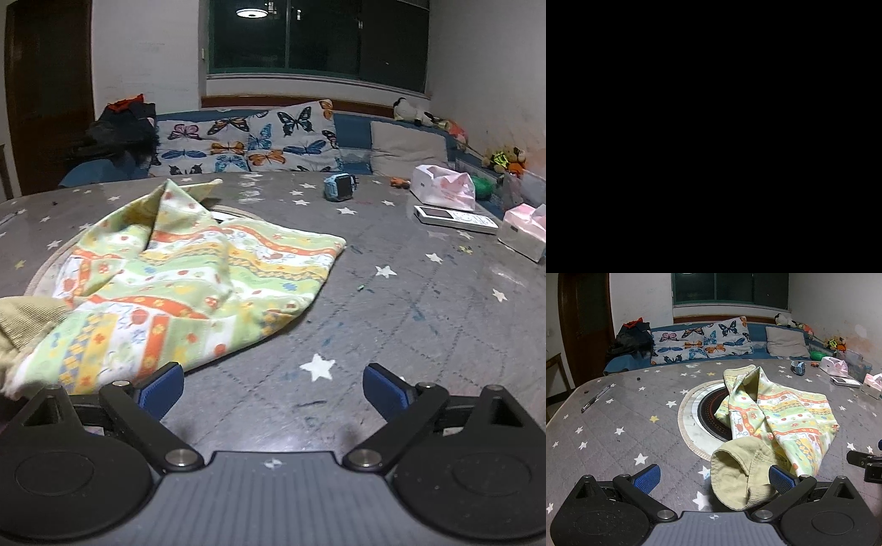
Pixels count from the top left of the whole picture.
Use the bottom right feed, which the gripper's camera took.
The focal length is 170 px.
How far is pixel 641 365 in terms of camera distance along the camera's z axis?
154.3 centimetres

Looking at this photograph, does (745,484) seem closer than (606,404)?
Yes

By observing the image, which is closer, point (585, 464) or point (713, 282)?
point (585, 464)

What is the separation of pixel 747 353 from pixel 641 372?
1.581m

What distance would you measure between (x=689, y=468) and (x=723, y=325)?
6.329 ft

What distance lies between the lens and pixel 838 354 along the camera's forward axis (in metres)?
1.505

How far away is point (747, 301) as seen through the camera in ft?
8.106

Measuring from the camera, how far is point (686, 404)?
373 mm

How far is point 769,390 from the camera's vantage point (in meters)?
0.359

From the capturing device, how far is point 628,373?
0.577 metres

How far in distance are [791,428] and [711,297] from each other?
2842 millimetres

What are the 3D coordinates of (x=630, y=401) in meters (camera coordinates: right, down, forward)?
(-0.212, -0.025, 0.393)

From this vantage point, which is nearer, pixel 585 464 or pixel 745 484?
pixel 745 484

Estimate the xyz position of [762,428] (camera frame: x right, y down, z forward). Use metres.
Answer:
(0.081, 0.030, 0.272)

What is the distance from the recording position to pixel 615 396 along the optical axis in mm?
420

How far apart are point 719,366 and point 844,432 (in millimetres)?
440

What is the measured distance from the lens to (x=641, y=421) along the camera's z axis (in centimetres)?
32.2
